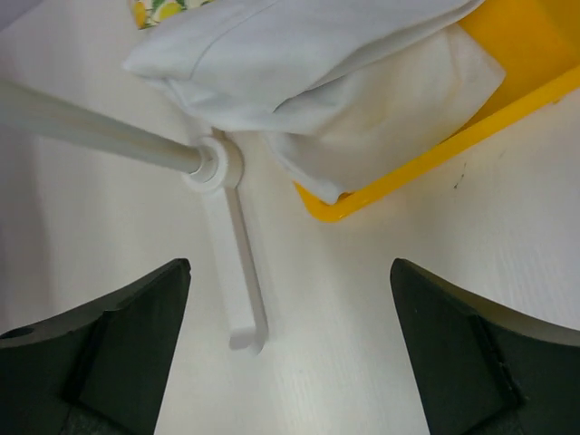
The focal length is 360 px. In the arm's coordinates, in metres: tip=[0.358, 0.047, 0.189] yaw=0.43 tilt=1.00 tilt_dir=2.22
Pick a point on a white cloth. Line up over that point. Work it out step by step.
White cloth: at (317, 63)
Going straight down, the gripper lands at: (358, 259)
Gap right in the image ≈ -0.004 m
Gap up in the image ≈ 0.127 m
Image right, in the arm's axes = (cos(yaw), sin(yaw)) = (cos(0.43), sin(0.43)) = (0.909, 0.417)
Image up, in the arm's axes = (-sin(yaw), cos(yaw)) = (-0.417, 0.909)
Move = gap right × image right + gap up × image up = -0.004 × (0.909, 0.417) + 0.127 × (-0.417, 0.909) = (-0.057, 0.114) m
Goal = tip + move = (0.358, 0.047) + (-0.057, 0.114) = (0.301, 0.161) m
Length of the move = √((-0.057)² + 0.114²) = 0.127 m
Lined up before moving (within 0.02 m)? 0.127 ≥ 0.02, so no
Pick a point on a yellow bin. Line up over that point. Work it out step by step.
Yellow bin: at (507, 82)
Going straight down, the gripper lands at: (358, 259)
Gap right in the image ≈ 0.127 m
Gap up in the image ≈ 0.143 m
Image right, in the arm's axes = (cos(yaw), sin(yaw)) = (cos(0.43), sin(0.43)) = (0.909, 0.417)
Image up, in the arm's axes = (-sin(yaw), cos(yaw)) = (-0.417, 0.909)
Move = gap right × image right + gap up × image up = 0.127 × (0.909, 0.417) + 0.143 × (-0.417, 0.909) = (0.056, 0.183) m
Goal = tip + move = (0.358, 0.047) + (0.056, 0.183) = (0.414, 0.230) m
Length of the move = √(0.056² + 0.183²) = 0.191 m
Lined up before moving (within 0.02 m)? 0.191 ≥ 0.02, so no
